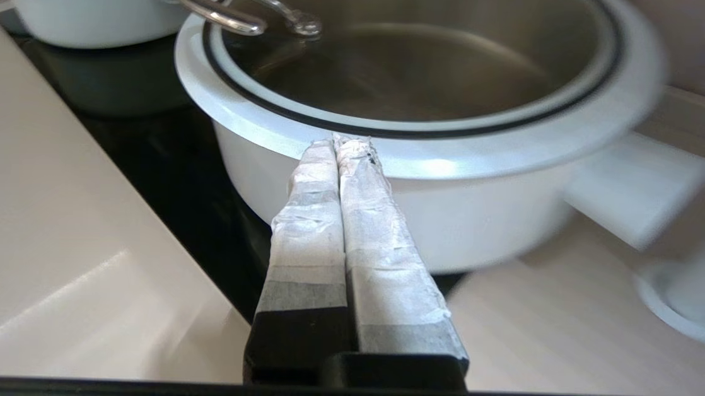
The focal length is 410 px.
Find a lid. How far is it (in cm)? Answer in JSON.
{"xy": [465, 45], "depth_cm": 43.1}
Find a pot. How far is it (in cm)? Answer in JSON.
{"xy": [92, 2], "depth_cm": 50.3}
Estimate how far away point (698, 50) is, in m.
0.347
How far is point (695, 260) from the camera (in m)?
0.223
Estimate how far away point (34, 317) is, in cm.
28.5
